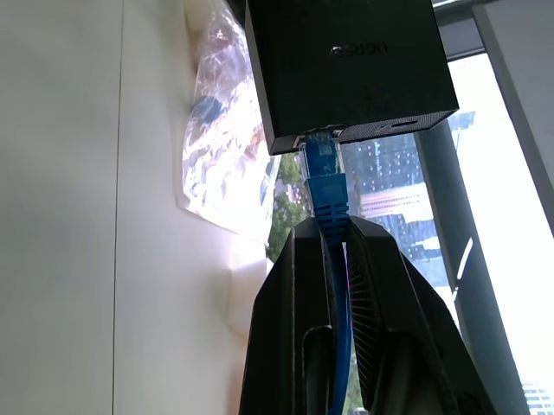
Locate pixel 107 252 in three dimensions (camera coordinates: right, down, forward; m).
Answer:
(-0.118, 0.033, 0.243)

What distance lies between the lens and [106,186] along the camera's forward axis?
0.863ft

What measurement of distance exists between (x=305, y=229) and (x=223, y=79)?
0.39 m

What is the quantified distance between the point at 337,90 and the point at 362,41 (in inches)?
0.63

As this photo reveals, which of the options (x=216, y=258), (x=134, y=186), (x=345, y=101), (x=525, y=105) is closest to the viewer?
(x=345, y=101)

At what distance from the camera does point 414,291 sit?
0.06m

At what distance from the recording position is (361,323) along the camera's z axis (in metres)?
0.07

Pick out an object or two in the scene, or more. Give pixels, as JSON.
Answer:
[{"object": "blue Ethernet cable", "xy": [328, 186]}]

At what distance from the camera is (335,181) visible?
94 millimetres

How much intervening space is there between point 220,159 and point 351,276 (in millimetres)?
373

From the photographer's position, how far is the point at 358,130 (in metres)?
0.09

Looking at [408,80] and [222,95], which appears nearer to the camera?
[408,80]

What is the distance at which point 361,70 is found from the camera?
0.300ft

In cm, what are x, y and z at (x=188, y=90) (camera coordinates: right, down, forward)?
(-10.9, -15.2, 44.2)

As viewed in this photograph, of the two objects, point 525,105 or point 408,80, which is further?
point 525,105

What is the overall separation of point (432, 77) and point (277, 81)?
42 millimetres

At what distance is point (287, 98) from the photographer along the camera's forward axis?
9.1 cm

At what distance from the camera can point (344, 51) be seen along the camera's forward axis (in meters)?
0.09
